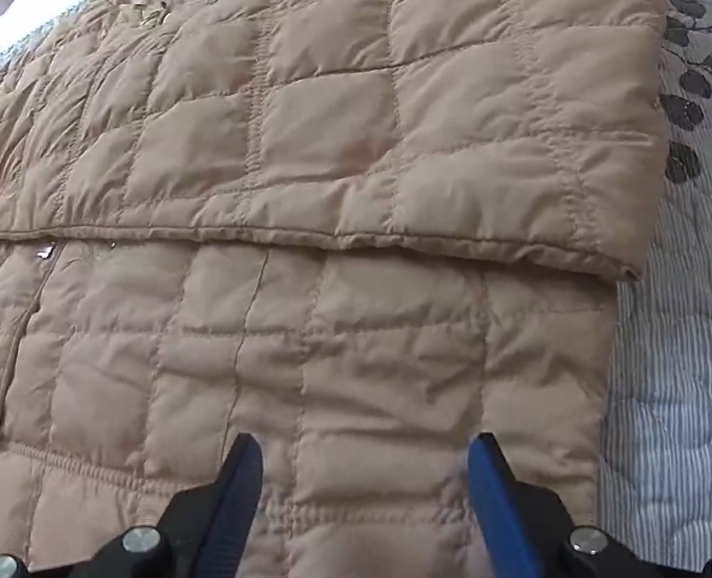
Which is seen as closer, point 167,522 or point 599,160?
point 167,522

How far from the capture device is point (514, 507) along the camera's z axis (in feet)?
0.28

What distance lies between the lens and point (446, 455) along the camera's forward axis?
0.12 m

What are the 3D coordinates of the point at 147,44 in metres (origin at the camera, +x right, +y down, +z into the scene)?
(-0.116, -0.138, 0.236)

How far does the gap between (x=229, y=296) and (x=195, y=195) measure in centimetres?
5.1

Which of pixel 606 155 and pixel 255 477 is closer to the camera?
pixel 255 477

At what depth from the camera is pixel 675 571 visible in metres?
0.07

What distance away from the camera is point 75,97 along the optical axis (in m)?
0.25

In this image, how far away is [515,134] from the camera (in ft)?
0.48

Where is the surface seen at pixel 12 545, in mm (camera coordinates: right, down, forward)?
(-135, 97, 140)

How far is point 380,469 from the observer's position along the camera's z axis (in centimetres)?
11.9

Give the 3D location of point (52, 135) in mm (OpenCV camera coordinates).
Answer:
(-181, -95, 248)

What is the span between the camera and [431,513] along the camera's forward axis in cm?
11.0

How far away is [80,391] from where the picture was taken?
0.520 ft

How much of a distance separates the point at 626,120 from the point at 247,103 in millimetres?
145

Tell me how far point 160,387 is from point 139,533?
79 millimetres

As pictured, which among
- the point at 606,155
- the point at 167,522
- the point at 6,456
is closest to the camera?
the point at 167,522

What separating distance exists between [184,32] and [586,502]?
0.878 feet

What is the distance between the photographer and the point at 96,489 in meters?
0.14

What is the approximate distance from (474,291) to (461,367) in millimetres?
22

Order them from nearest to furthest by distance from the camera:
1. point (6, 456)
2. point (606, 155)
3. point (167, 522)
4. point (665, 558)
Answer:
point (167, 522) < point (665, 558) < point (606, 155) < point (6, 456)

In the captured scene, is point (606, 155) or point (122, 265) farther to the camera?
point (122, 265)

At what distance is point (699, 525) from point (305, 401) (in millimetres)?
122
